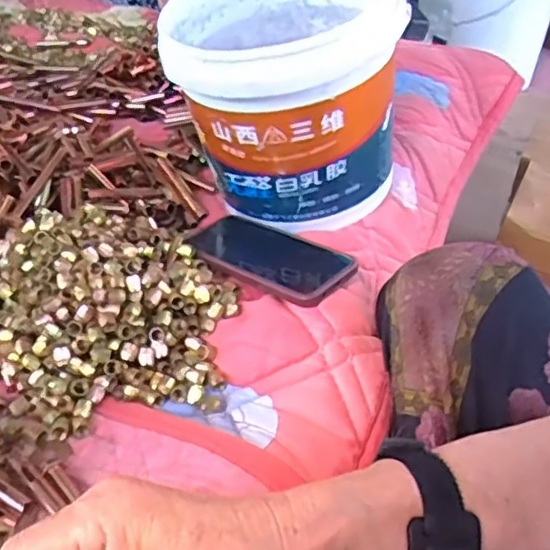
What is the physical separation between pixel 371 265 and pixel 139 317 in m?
0.23

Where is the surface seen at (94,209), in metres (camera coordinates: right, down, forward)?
(-0.168, -0.061, 0.583)

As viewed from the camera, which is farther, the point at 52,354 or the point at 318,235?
the point at 318,235

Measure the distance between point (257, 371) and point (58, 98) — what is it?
530 mm

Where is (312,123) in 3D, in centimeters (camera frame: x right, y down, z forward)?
(3.1, -12.5, 52.3)

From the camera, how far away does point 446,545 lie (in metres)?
0.29

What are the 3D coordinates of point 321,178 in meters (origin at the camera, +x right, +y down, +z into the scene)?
(0.042, -0.087, 0.570)

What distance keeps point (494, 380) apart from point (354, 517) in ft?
0.58

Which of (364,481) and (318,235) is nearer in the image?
(364,481)

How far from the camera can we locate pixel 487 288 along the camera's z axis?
1.413 ft

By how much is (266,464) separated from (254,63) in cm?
29.7

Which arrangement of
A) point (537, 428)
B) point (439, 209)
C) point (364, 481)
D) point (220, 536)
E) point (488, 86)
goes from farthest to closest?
point (488, 86) > point (439, 209) > point (537, 428) > point (364, 481) > point (220, 536)

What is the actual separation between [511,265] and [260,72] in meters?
0.24

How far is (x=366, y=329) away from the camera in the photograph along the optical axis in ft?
1.68

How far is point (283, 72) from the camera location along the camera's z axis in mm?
491

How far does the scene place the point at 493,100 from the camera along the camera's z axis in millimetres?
935

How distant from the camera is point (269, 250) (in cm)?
62.4

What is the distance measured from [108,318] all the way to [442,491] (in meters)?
0.28

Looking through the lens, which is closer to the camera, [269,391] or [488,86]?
[269,391]

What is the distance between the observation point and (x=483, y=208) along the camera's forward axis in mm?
1531

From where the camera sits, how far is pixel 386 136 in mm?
590

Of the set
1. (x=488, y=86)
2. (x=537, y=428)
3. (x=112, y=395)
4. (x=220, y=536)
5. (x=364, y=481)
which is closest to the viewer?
(x=220, y=536)

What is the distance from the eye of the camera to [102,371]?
1.534 ft
